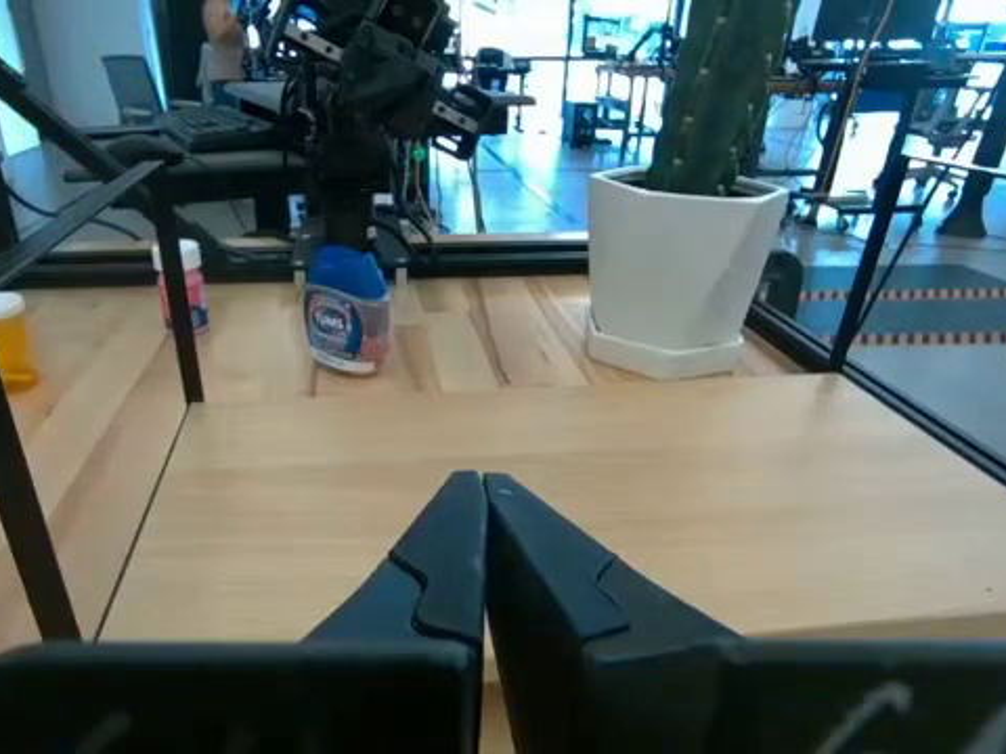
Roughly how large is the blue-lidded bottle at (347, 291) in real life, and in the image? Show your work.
True size ≈ 9.3 cm
Edge pixels: (347, 248), (347, 371)
Apparent size = 371 - 248 = 123 px
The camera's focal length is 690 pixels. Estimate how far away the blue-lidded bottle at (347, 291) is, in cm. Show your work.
Distance = focal length * true size / apparent size = 690 * 9.3 / 123 = 52.2 cm
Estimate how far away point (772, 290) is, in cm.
66.9
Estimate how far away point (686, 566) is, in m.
0.28
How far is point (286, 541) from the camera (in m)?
0.29
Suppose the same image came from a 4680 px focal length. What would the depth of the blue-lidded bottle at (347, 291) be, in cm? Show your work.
Distance = focal length * true size / apparent size = 4680 * 9.3 / 123 = 353.9 cm
